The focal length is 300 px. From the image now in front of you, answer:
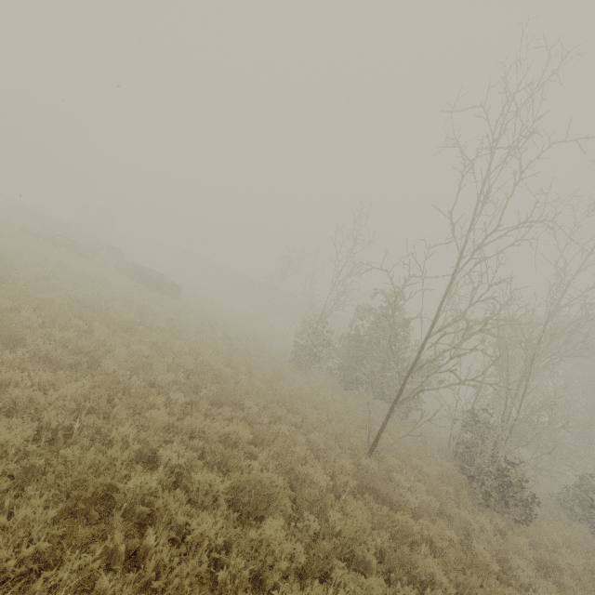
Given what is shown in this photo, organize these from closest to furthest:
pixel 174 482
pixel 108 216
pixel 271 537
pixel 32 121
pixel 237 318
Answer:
pixel 271 537 → pixel 174 482 → pixel 237 318 → pixel 108 216 → pixel 32 121

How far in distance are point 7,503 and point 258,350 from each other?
50.5 feet

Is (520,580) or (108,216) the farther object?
(108,216)

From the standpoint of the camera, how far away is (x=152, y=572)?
141 inches

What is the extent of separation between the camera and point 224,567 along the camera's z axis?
3.93 metres

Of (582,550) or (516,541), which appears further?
(582,550)

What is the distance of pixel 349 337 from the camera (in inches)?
714

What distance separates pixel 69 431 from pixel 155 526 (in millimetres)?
2610

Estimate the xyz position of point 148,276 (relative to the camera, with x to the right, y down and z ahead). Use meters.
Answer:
(-11.39, -1.60, 22.72)

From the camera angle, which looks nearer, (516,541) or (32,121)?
(516,541)

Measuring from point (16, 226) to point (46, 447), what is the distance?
29200 mm

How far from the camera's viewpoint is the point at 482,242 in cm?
912

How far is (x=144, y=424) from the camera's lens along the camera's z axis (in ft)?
20.6

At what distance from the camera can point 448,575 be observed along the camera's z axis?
6051mm

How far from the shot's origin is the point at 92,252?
25.7 metres

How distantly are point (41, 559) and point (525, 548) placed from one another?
10.9m

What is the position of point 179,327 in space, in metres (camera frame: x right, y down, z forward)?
(-6.19, 1.59, 15.66)

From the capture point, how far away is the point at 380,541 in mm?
5926

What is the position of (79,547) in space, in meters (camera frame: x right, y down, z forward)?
(-2.71, 3.11, 3.70)

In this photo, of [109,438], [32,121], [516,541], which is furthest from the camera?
[32,121]

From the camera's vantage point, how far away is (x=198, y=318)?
19.5 m
